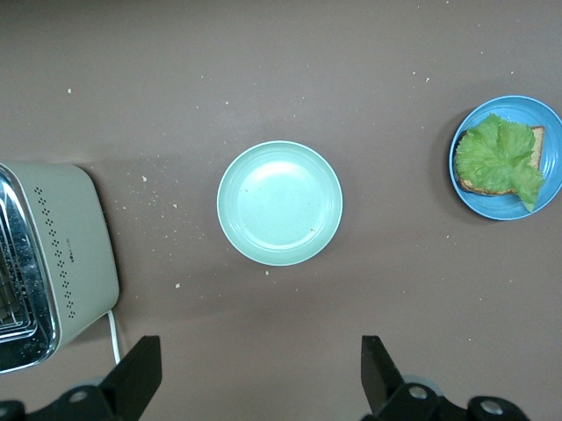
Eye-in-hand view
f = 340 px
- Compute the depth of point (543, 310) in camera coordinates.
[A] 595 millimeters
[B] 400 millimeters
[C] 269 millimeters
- [A] 595 millimeters
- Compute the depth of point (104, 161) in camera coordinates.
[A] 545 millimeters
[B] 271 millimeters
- [A] 545 millimeters
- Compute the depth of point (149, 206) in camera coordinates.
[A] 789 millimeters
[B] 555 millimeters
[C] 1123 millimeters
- [B] 555 millimeters
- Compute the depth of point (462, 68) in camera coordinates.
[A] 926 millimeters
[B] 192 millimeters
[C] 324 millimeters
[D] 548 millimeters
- [D] 548 millimeters
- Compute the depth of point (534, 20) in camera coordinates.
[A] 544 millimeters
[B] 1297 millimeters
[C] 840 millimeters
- [A] 544 millimeters
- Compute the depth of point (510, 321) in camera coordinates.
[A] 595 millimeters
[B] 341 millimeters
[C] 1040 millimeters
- [A] 595 millimeters
